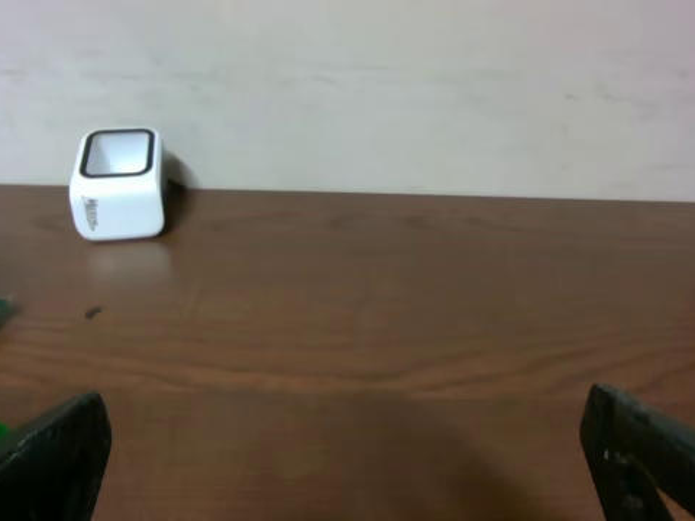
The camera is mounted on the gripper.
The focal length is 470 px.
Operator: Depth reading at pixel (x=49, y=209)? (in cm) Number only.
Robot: 54.9
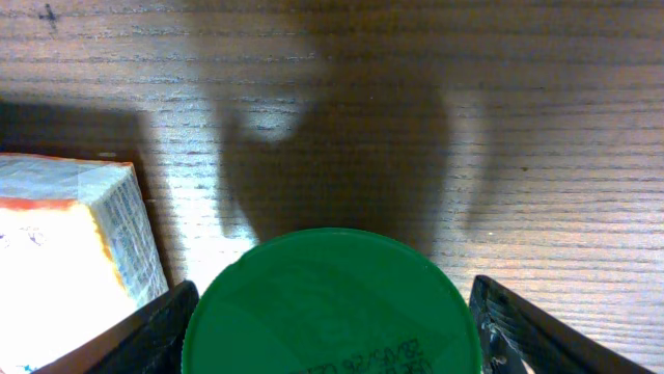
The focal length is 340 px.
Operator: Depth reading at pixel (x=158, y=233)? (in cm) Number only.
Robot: 11.0
